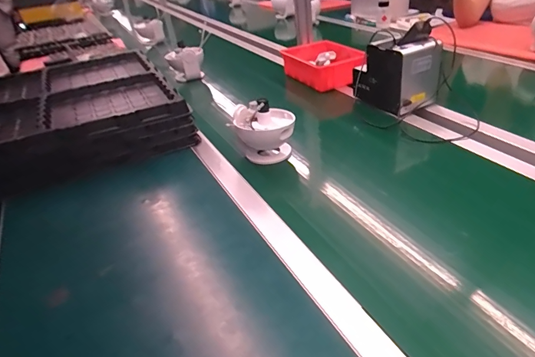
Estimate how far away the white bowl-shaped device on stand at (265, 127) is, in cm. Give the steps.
Opposite edges: (226, 124), (294, 124)
Real span ≈ 13.4 cm
Span in the image = 294 − 226 = 68 px
Focal length ≈ 370 px
Distance from the camera = focal length × real span ÷ span in the image = 370 × 13.4 ÷ 68 = 72.9 cm
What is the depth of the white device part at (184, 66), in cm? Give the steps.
Opposite edges: (164, 58), (203, 58)
Real span ≈ 12.6 cm
Span in the image = 203 − 164 = 39 px
Distance from the camera = focal length × real span ÷ span in the image = 370 × 12.6 ÷ 39 = 119.5 cm
